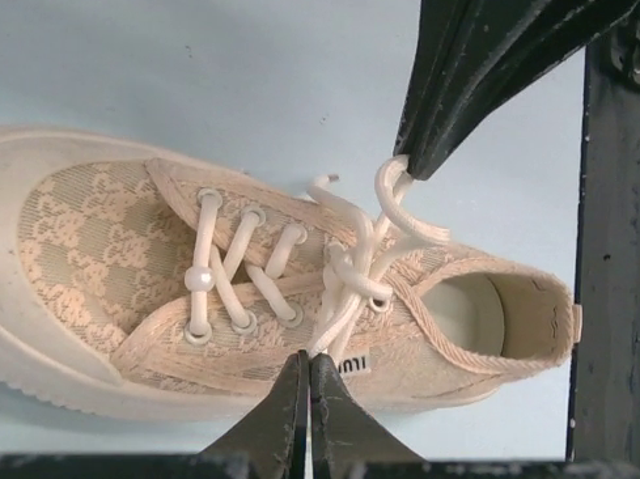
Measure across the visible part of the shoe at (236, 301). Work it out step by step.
Physical size ≈ 8.7 cm
Edge pixels: (226, 416), (247, 176)
Size in pixels = √((247 - 226)² + (416 - 176)²) = 241 px
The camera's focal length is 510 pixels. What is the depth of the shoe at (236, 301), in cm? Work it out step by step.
Depth = focal length × physical size / size in pixels = 510 × 8.7 / 241 = 18.4 cm
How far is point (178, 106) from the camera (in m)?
0.227
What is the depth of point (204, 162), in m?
0.186
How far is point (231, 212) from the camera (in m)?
0.178
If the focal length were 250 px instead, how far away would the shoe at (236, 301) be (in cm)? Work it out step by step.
Depth = focal length × physical size / size in pixels = 250 × 8.7 / 241 = 9.0 cm
